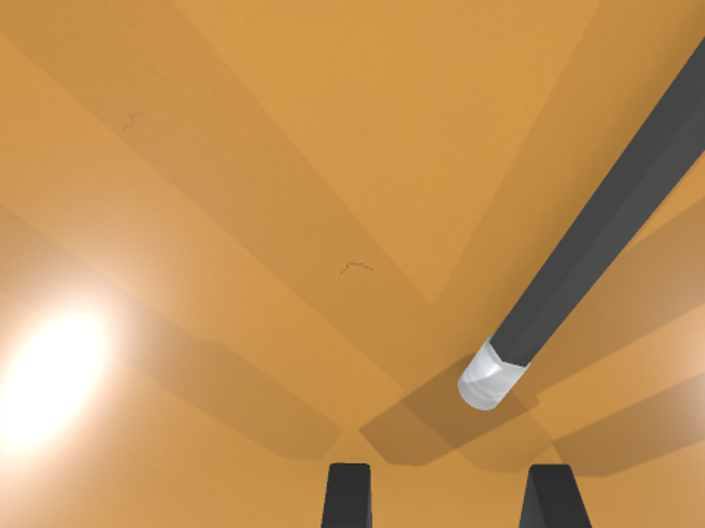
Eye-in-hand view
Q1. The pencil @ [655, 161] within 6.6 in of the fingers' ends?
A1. Yes.

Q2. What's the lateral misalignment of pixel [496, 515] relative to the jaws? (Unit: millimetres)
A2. 13 mm right, more or less.

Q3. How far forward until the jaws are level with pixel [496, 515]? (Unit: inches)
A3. Still 0.4 in.

